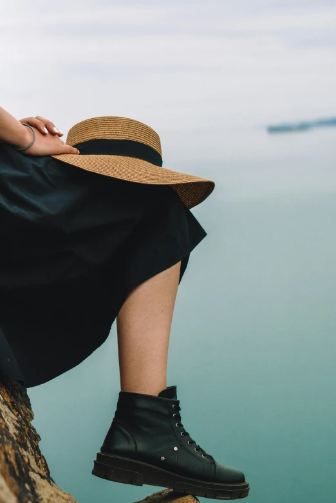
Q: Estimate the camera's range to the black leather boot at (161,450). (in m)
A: Depth: 1.421 metres.
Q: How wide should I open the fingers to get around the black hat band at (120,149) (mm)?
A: Roughly 29 millimetres.
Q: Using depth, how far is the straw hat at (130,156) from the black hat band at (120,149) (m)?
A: Just about 0.024 metres.
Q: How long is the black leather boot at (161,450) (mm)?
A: About 254 millimetres, I think.
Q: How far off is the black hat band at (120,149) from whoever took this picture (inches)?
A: It's roughly 62.5 inches from the lens.
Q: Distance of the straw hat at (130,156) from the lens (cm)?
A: The depth is 158.4 centimetres.
